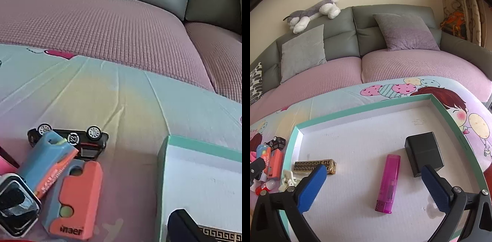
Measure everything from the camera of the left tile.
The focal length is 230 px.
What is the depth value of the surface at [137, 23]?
It's 53.5 cm away.
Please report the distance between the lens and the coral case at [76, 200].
That's 16.7 cm.
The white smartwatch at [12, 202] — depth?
I'd estimate 12.4 cm.
